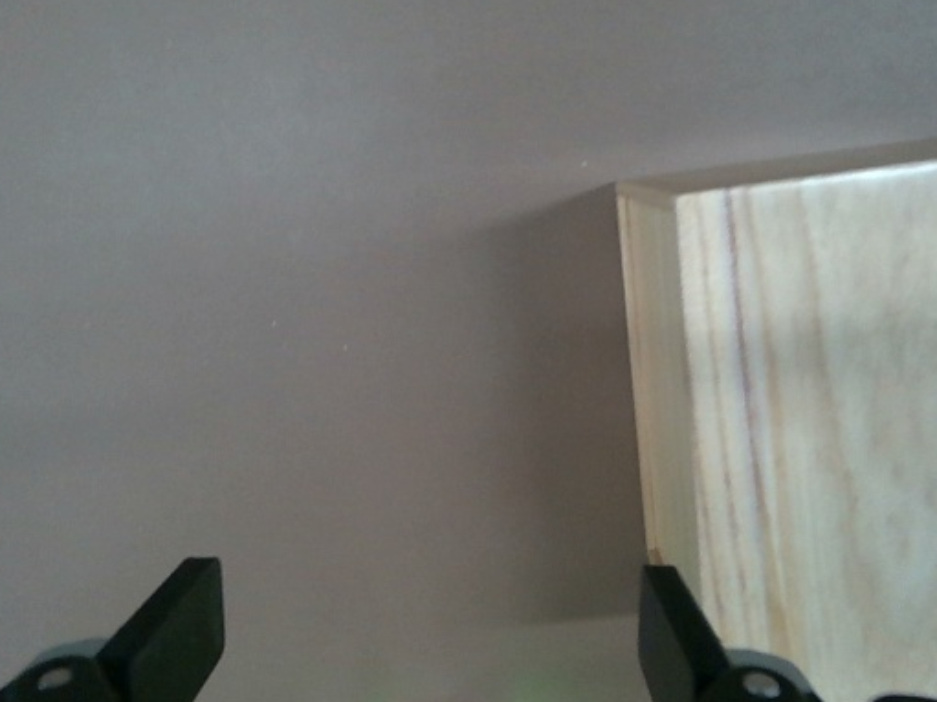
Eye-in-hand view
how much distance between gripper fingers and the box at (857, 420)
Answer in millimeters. 339
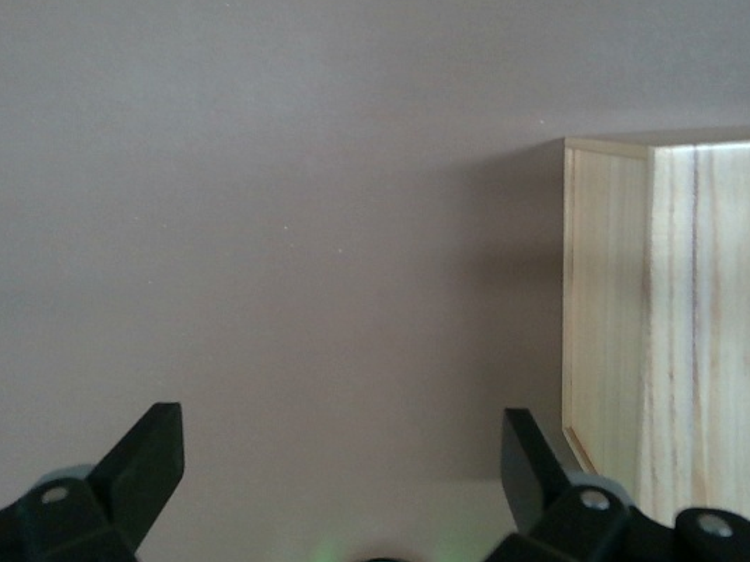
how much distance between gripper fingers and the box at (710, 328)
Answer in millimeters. 344
